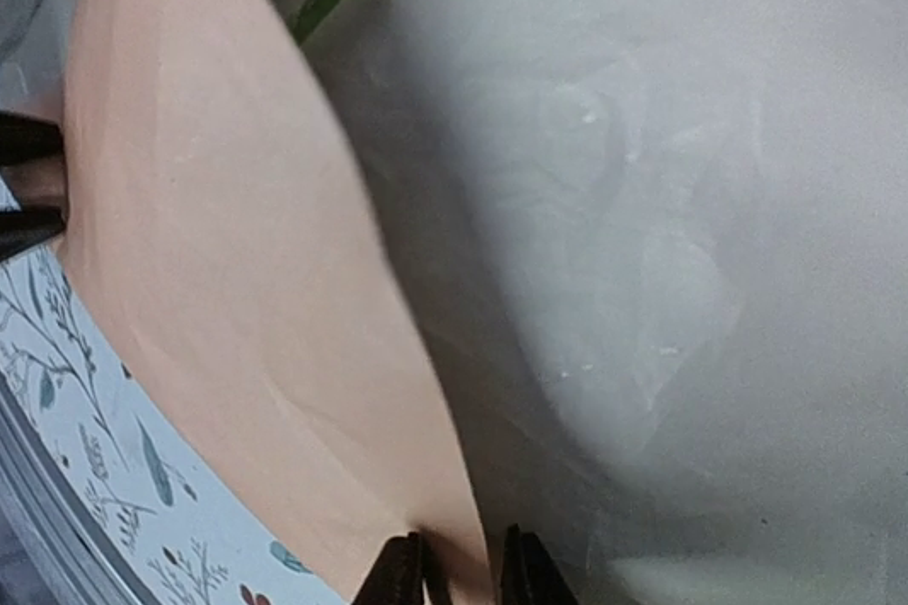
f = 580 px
Q1. From where the fingers are now, what move reaches the paper near (220, 251)? Give all three directions. Give it in cm. Format: JSON Positive means right and down and forward.
A1. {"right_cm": -5.2, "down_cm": -3.8, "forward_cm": 4.8}

